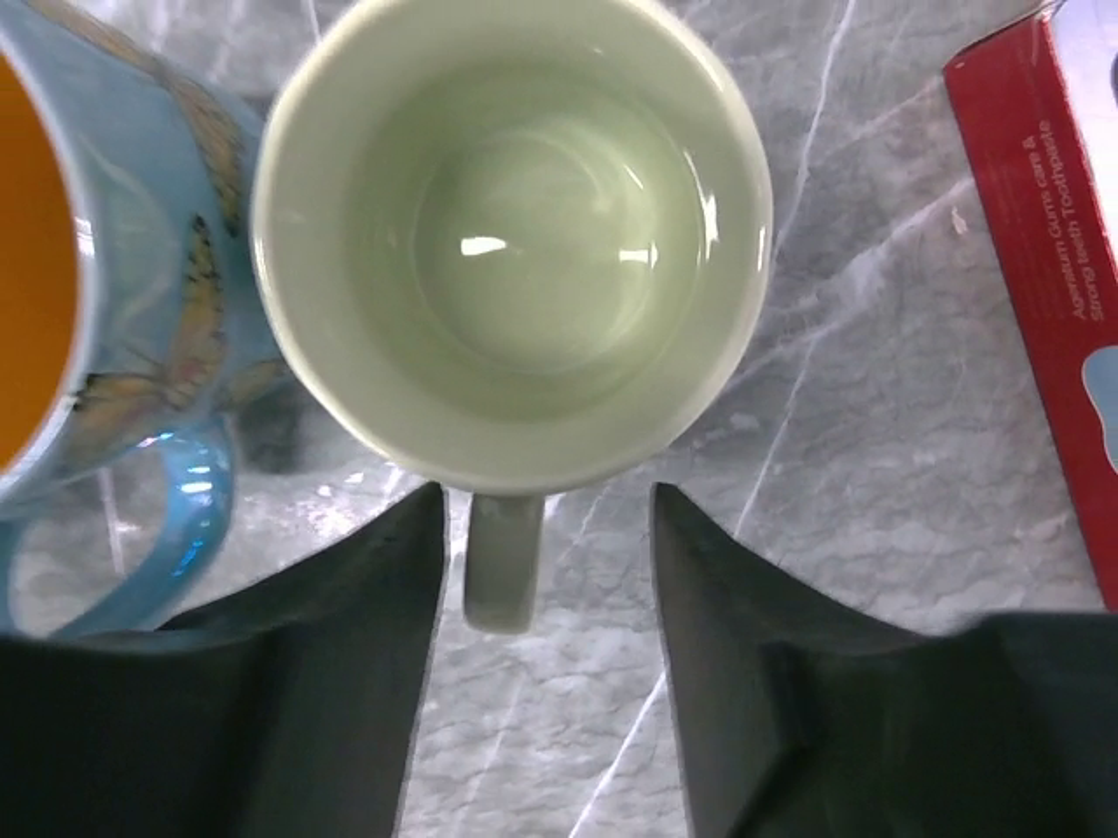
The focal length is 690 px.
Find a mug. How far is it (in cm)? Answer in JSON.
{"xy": [510, 210], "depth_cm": 19.5}
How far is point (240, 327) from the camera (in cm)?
12.8
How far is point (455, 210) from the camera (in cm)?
19.4
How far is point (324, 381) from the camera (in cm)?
11.8
